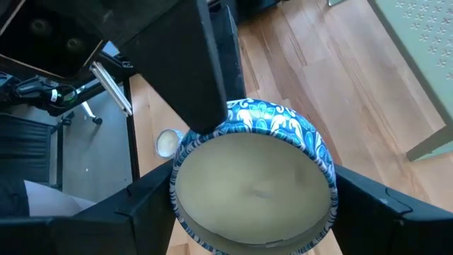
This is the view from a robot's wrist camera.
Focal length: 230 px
Q: distance gripper fingertips→the blue patterned bowl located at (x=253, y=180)?
A: 0.6in in a straight line.
